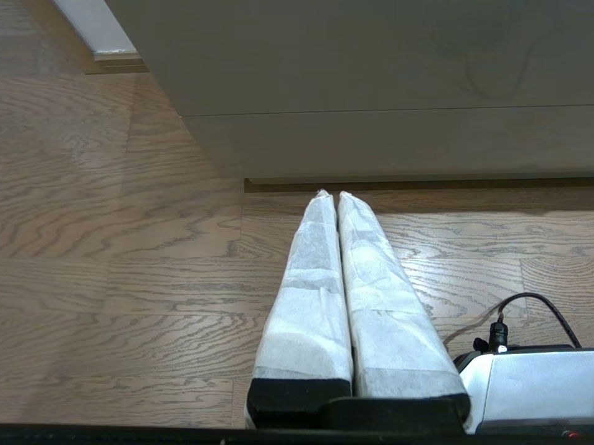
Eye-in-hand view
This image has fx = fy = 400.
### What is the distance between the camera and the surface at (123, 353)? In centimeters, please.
Around 89.5 cm.

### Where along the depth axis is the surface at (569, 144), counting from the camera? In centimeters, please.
About 74.0 cm from the camera.

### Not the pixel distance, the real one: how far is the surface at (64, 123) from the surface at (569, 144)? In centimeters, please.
Around 118.8 cm.

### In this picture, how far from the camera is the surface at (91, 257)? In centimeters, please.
It's roughly 96.9 cm from the lens.

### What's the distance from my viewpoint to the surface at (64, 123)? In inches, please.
42.9 in, roughly.

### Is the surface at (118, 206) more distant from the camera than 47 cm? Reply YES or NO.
YES

